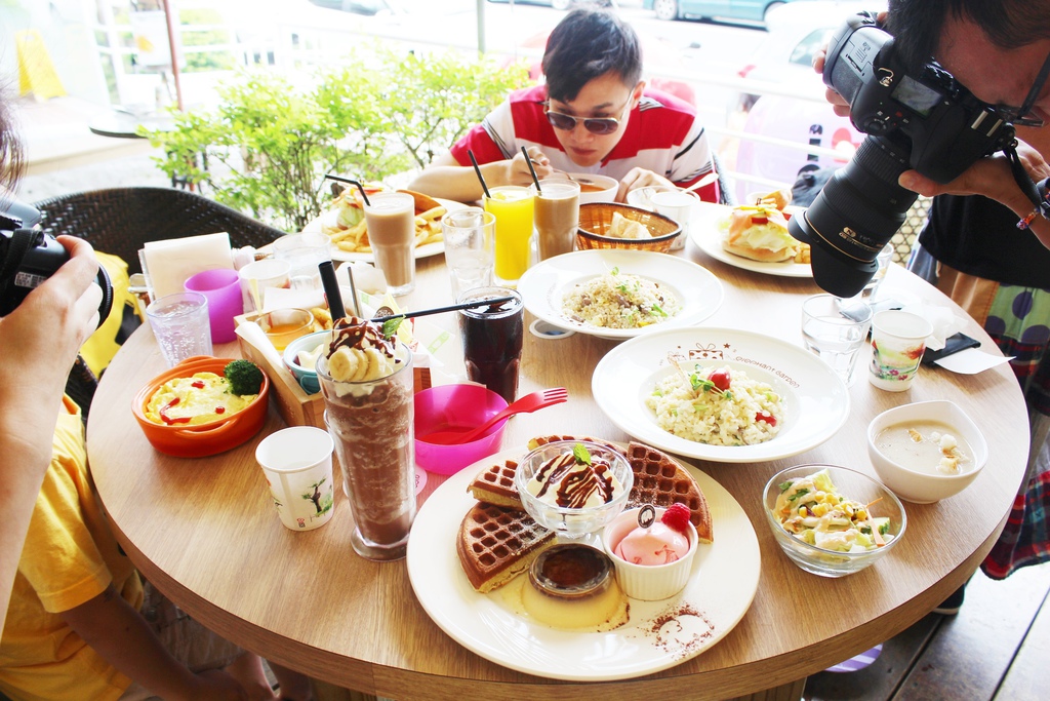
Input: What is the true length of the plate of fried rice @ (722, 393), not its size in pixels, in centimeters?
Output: ~26.2 centimeters
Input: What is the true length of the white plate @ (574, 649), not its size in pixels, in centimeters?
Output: ~25.5 centimeters
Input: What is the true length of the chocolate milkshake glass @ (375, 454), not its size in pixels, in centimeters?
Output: ~17.0 centimeters
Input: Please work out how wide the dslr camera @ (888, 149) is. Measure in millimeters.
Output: ~153 millimeters
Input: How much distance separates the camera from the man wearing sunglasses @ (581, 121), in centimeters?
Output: ~138.8 centimeters
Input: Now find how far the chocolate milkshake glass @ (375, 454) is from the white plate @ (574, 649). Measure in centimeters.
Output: ~21.0 centimeters
